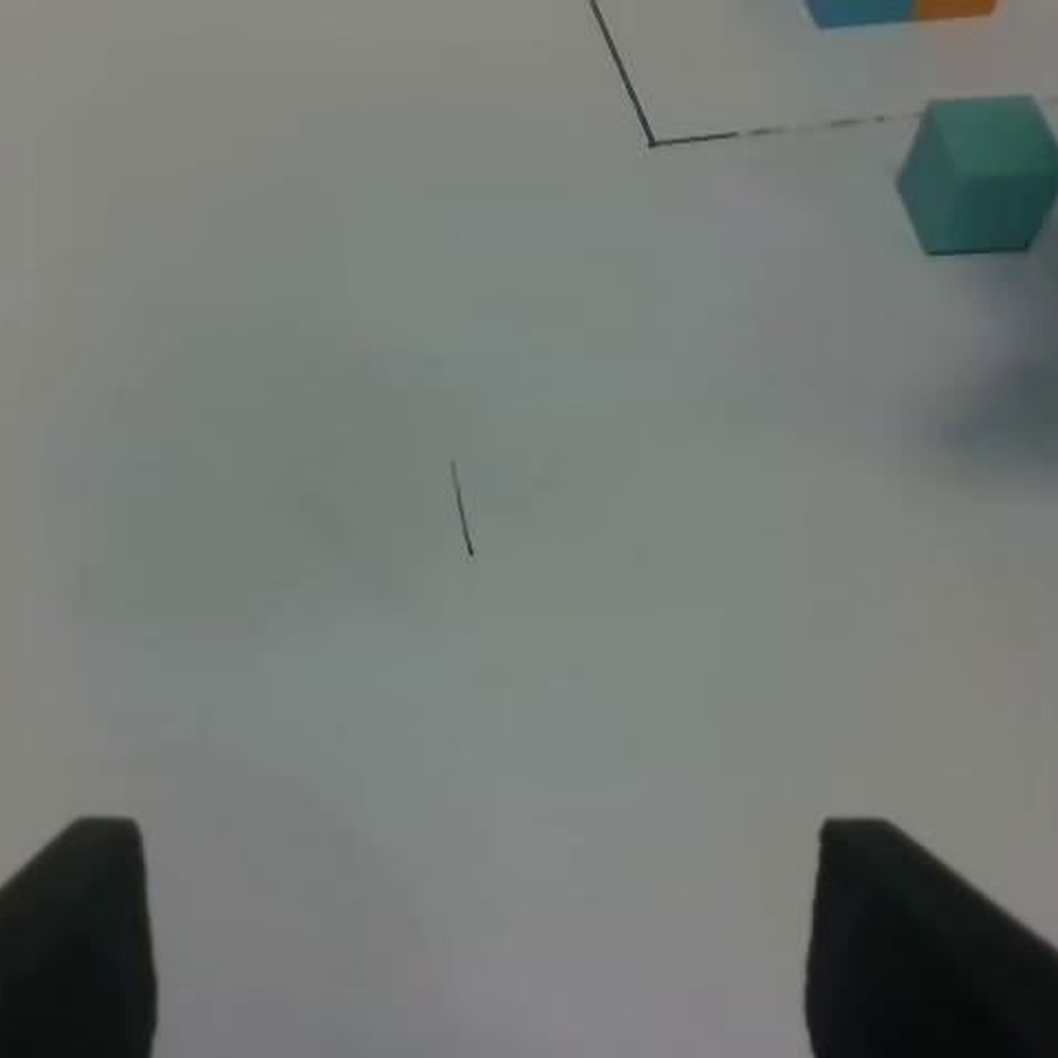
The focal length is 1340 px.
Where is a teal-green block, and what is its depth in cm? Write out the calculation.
Pixel: (984, 175)
Edge pixels: (978, 97), (985, 251)
Apparent span = √((985 - 978)² + (251 - 97)²) = 154 px
Actual span ≈ 5.1 cm
Depth = focal length · actual span / apparent span = 1340 · 5.1 / 154 = 44.4 cm
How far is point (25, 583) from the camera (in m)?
0.39
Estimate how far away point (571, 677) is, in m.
0.37
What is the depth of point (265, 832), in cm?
34.8
